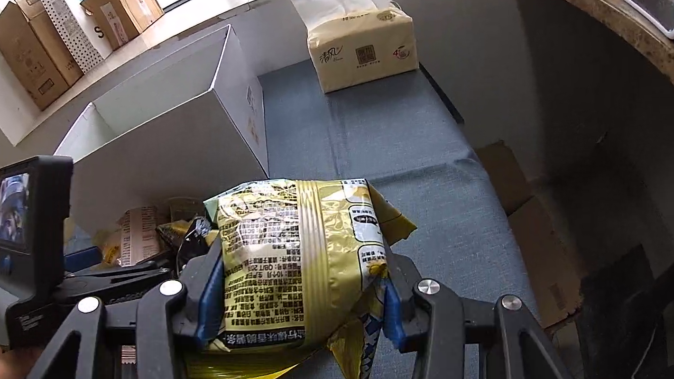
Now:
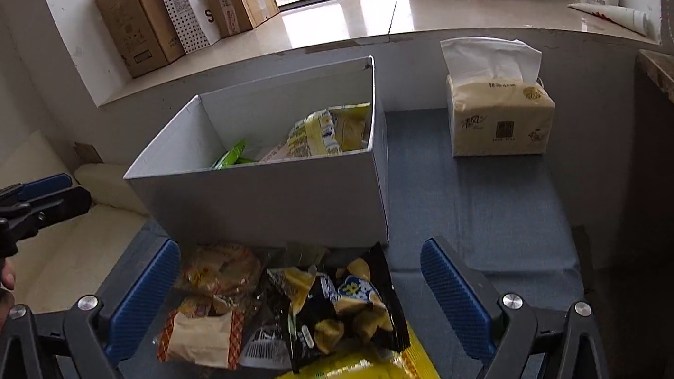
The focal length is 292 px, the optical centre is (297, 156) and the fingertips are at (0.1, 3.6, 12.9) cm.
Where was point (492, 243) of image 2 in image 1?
[371, 155]
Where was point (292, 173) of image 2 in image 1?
[152, 132]
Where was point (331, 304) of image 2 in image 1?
[202, 238]
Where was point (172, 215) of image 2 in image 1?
[84, 213]
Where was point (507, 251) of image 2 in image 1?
[387, 158]
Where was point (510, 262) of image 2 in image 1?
[393, 166]
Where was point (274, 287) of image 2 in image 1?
[165, 240]
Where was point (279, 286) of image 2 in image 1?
[169, 238]
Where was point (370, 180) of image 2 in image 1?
[222, 119]
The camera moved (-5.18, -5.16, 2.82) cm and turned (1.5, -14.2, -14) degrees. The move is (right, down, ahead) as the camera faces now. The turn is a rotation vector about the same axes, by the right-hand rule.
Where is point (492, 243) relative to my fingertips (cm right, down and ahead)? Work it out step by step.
In image 1: (371, 155)
Lens distortion: too large to triangulate
Estimated depth ~ 22.5 cm
Right of the camera ~ 18.7 cm
Down from the camera ~ 8.3 cm
Offset = (right, down, depth) - fingertips = (18.7, 8.3, 22.5) - (0.1, 3.6, 12.9) = (18.6, 4.7, 9.6) cm
If I closed now, would that point be between the fingertips? no
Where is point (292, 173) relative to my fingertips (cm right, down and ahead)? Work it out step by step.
In image 1: (152, 132)
Lens distortion: too large to triangulate
Estimated depth ~ 23.3 cm
Right of the camera = (x - centre x) * depth / focal length = (292 - 297) * 23.3 / 292 = -0.4 cm
Down from the camera = (y - centre y) * depth / focal length = (173 - 156) * 23.3 / 292 = 1.4 cm
Offset = (right, down, depth) - fingertips = (-0.4, 1.4, 23.3) - (0.1, 3.6, 12.9) = (-0.5, -2.2, 10.4) cm
If I closed now, would that point be between the fingertips? no
